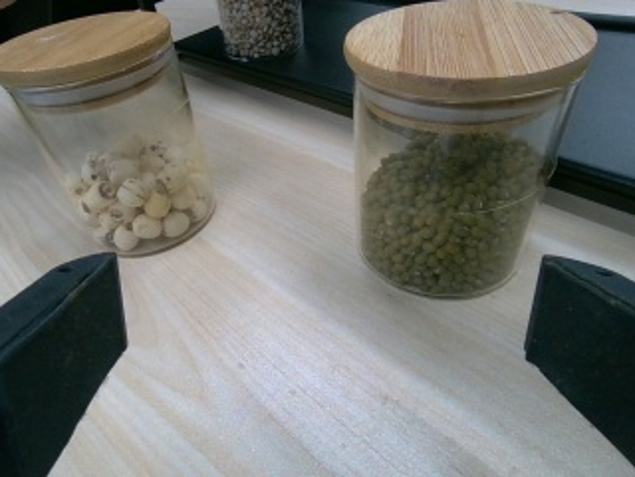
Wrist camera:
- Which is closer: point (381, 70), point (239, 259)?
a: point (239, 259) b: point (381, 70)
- b
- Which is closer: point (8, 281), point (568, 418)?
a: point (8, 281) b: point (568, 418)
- b
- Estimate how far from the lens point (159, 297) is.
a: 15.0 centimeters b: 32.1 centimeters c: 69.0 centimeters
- a
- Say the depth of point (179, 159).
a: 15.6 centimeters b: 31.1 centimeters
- a
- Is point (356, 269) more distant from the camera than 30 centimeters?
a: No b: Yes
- a
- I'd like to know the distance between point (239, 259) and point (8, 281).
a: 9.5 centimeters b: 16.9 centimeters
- a
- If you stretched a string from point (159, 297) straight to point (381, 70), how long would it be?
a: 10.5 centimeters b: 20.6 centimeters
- a
